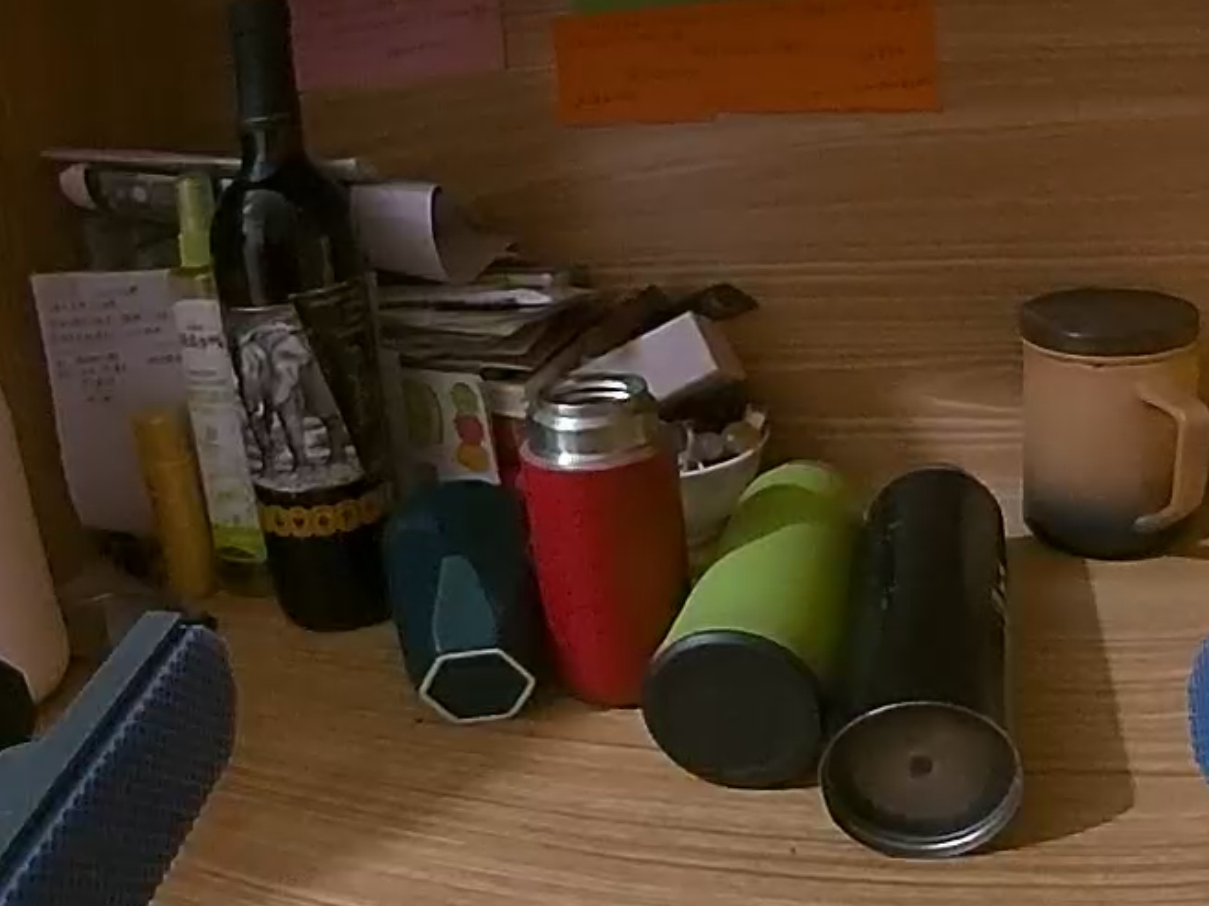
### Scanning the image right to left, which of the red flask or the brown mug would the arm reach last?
the red flask

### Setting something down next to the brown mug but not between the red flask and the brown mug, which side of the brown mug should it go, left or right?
right

